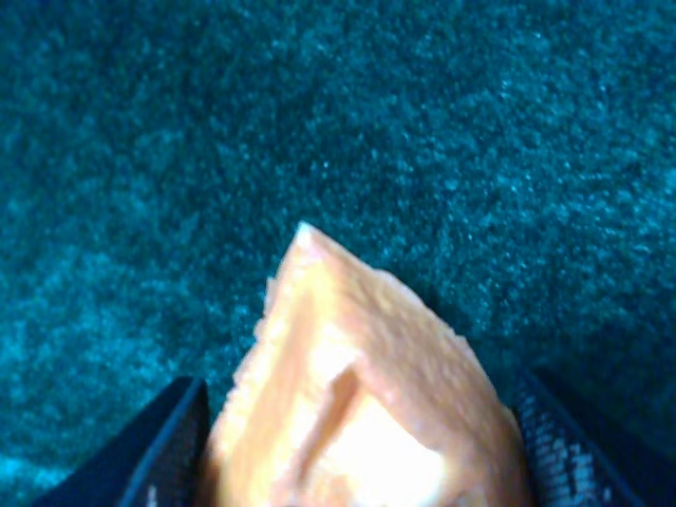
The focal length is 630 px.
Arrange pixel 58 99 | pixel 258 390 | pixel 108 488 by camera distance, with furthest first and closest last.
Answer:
pixel 58 99, pixel 258 390, pixel 108 488

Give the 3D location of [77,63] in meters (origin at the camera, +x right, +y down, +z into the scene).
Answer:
(-0.052, -0.039, 0.131)

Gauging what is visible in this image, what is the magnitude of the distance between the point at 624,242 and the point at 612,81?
0.038m

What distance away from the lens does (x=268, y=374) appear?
10.2 cm

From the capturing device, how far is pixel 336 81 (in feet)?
0.456

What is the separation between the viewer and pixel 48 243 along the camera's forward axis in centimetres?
13.6

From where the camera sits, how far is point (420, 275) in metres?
0.150

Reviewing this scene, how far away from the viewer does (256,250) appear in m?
0.143

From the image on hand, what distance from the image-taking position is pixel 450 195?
0.485 feet

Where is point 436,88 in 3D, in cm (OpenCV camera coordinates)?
(2.3, -3.8, 14.3)

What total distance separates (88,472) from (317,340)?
0.035 metres

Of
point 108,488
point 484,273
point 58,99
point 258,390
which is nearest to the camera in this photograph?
point 108,488

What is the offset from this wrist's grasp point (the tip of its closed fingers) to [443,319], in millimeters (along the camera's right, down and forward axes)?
(21, -16, 33)

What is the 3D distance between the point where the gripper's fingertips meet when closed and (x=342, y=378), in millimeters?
35

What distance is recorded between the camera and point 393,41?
139 mm

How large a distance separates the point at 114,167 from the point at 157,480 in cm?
7.1

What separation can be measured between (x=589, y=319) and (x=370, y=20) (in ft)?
0.292

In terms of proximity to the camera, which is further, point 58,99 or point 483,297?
point 483,297

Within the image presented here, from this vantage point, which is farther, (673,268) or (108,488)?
(673,268)

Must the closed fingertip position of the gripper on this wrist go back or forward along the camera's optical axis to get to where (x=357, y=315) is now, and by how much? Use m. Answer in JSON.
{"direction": "back", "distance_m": 0.025}

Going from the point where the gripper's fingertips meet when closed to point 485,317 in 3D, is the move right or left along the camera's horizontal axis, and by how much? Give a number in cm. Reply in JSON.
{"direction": "right", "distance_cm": 3.2}

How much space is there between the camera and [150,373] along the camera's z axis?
145mm

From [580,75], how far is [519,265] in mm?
46

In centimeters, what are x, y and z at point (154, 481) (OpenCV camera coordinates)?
(-2.5, 3.1, 8.9)

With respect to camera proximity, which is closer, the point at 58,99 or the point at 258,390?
the point at 258,390

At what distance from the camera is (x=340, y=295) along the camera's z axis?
0.097 m
